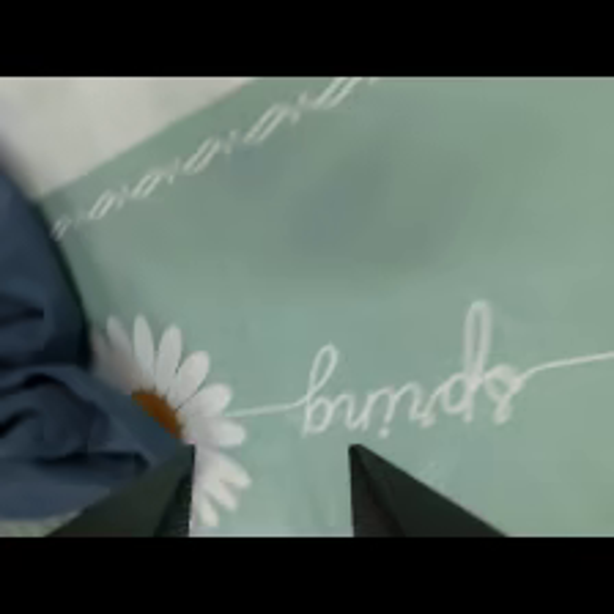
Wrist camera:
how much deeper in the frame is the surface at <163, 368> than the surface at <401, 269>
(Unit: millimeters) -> 88 mm
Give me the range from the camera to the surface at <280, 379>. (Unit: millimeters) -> 285 mm
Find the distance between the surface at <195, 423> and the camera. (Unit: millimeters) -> 323 mm
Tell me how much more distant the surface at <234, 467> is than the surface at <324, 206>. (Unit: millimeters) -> 67 mm
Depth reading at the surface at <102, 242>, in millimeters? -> 327 mm
